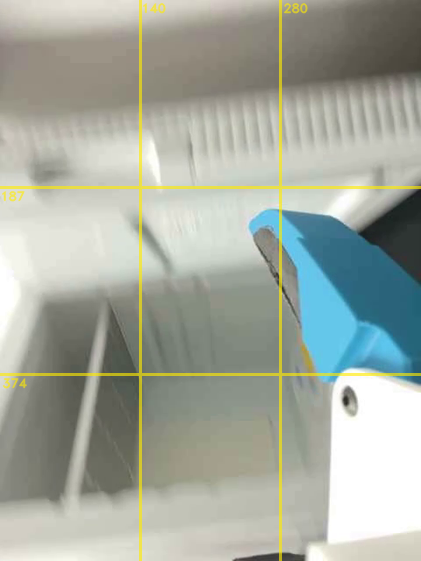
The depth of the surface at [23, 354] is 45.1cm.
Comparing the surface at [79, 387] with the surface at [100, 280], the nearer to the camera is the surface at [100, 280].
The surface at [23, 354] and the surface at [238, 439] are 37.0cm apart.
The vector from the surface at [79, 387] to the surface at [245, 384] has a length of 28.8cm.
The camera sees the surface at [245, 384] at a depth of 69.1cm.
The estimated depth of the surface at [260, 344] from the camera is 64.3cm.
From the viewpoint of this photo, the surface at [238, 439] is 63.6cm away.
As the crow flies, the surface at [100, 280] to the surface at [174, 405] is 29.2cm.
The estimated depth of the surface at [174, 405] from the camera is 67.1cm.
